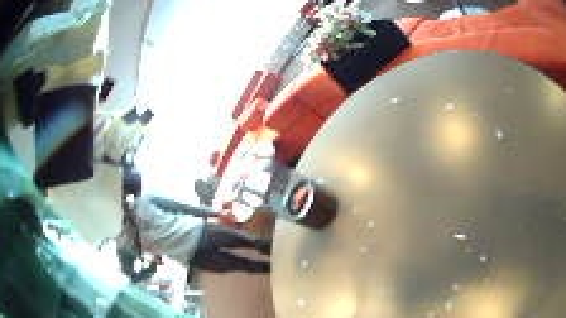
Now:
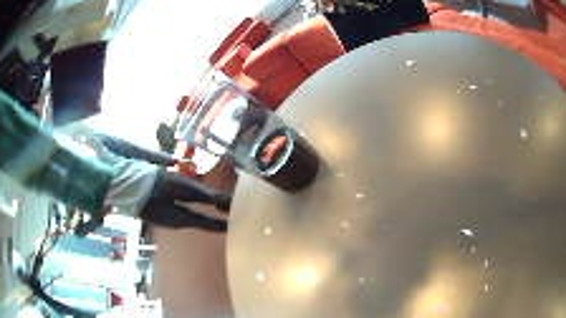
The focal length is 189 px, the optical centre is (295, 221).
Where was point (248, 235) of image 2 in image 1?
[289, 270]
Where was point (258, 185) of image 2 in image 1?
[291, 227]
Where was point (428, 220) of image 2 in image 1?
[435, 234]
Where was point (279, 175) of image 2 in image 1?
[307, 216]
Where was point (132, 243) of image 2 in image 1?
[178, 290]
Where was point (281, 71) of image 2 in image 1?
[298, 119]
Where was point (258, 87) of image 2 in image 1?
[281, 137]
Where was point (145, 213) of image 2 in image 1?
[194, 261]
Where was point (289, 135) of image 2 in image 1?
[309, 184]
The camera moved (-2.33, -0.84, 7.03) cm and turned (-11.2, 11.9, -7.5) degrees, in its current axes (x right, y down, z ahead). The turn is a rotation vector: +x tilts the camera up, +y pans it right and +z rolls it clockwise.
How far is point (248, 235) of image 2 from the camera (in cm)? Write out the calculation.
Same point in image 1: (289, 270)
Lens distortion: small
Without the rotation = (289, 270) rotated by (11.2, -11.9, 7.5) degrees = (246, 229)
Disparity in y = 229 - 235 = -6 px, too small to triangulate
Depth by eye: about 47.8 cm
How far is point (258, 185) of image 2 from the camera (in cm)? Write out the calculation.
Same point in image 1: (291, 227)
Lens distortion: small
Without the rotation = (291, 227) rotated by (11.2, -11.9, 7.5) degrees = (252, 186)
Disparity in x = 252 - 258 = -6 px, too small to triangulate
Depth by eye: about 49.9 cm
